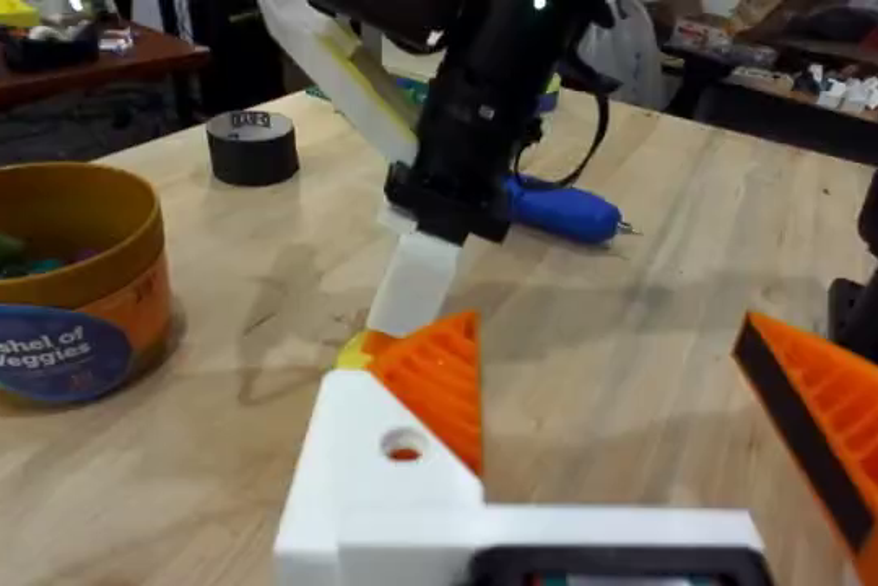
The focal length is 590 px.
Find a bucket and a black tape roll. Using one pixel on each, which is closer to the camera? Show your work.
Bucket: at (67, 326), depth ~ 31.3 cm
Black tape roll: at (254, 147), depth ~ 57.5 cm
Depths: 31.3 < 57.5
Closer: bucket
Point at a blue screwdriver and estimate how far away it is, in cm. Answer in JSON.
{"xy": [556, 207], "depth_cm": 55.9}
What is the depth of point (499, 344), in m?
0.440
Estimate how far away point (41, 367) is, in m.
0.321
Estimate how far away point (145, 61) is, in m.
1.207
